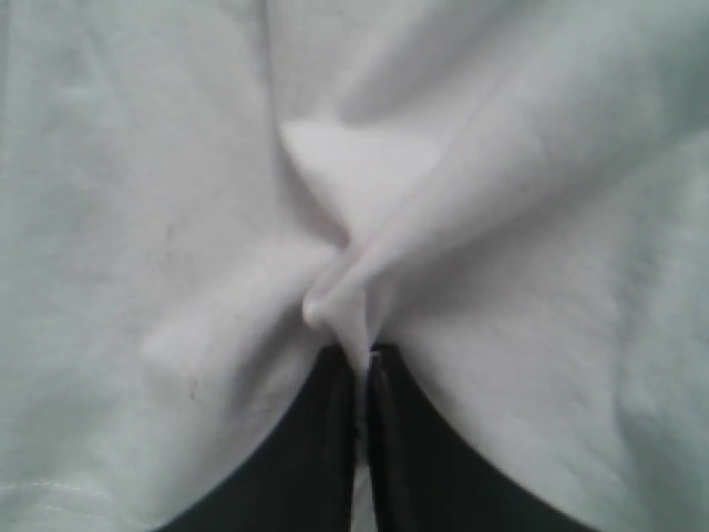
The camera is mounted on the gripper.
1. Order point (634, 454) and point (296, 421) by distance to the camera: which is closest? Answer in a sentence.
Of point (634, 454) and point (296, 421), the shallower in depth is point (296, 421).
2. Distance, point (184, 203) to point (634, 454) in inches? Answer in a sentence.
The Euclidean distance from point (184, 203) to point (634, 454) measures 4.5 inches.
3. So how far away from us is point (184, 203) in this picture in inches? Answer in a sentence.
The depth of point (184, 203) is 4.9 inches.
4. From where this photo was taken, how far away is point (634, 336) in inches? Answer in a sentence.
The image puts point (634, 336) at a depth of 4.7 inches.
